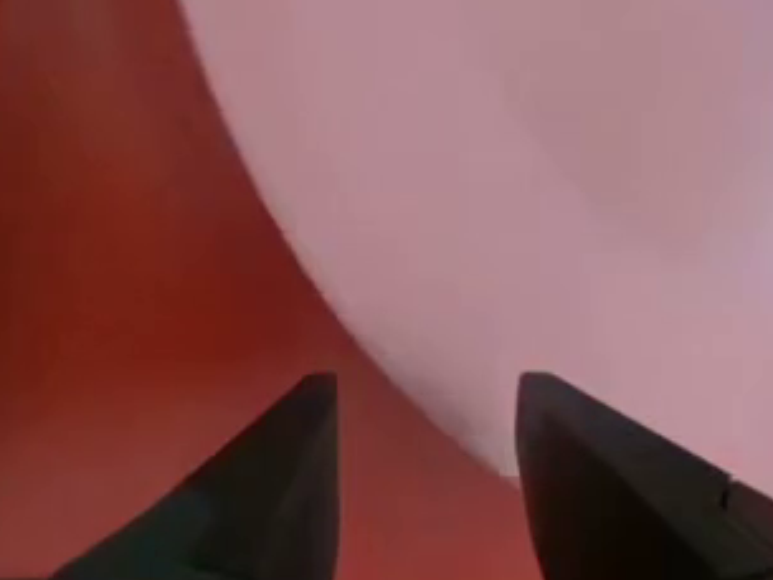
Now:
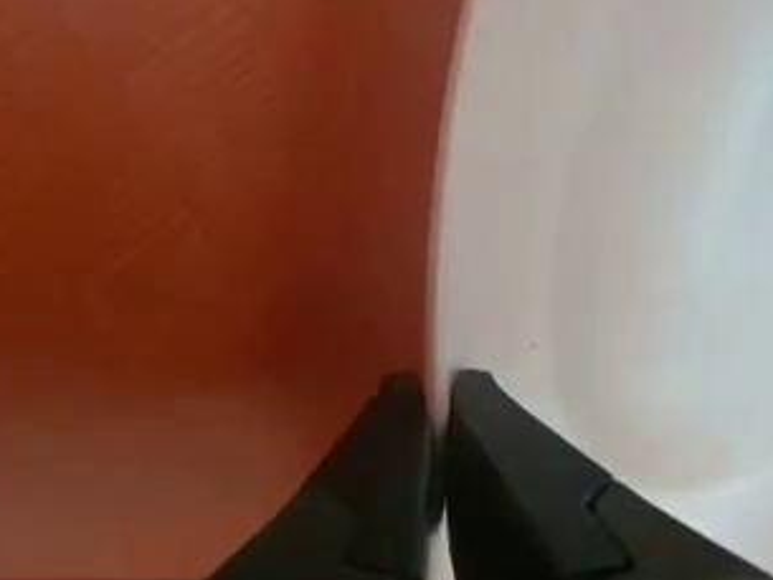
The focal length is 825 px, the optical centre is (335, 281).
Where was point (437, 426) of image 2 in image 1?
on the gripper
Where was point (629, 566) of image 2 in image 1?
on the gripper
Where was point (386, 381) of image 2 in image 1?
on the gripper
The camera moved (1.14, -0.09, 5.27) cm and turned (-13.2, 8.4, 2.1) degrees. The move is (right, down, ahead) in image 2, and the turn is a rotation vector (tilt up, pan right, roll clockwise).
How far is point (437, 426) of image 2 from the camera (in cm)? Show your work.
Match in image 1: it moves with the camera, so can't triangulate
Depth by eye ≈ 9.2 cm
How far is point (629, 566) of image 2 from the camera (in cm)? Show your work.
Match in image 1: it moves with the camera, so can't triangulate
Depth by eye ≈ 6.0 cm
